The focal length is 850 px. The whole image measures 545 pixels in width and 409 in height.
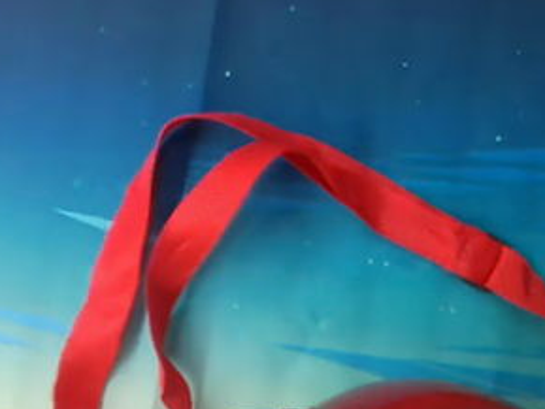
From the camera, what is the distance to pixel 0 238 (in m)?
0.429

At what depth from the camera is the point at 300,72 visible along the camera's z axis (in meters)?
0.442

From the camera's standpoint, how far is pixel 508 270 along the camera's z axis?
0.438m

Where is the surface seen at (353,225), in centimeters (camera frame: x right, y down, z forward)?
(4.2, 1.1, 44.1)

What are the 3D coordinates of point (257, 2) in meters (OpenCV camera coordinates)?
(-0.008, -0.105, 0.442)

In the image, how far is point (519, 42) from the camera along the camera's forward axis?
1.477 feet

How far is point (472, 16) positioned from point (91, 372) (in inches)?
10.57

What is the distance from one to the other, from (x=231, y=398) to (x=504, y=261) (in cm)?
15.8

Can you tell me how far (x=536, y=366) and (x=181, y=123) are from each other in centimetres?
22.4

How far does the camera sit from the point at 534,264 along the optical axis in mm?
445

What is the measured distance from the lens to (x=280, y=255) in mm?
437

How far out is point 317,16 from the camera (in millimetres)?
444

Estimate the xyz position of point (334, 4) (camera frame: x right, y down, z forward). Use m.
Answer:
(0.033, -0.105, 0.445)

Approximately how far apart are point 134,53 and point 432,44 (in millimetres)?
156

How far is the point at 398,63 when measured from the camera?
0.446 m

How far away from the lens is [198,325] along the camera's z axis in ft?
1.422

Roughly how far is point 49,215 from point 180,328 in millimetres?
86

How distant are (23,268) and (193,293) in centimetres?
8.4
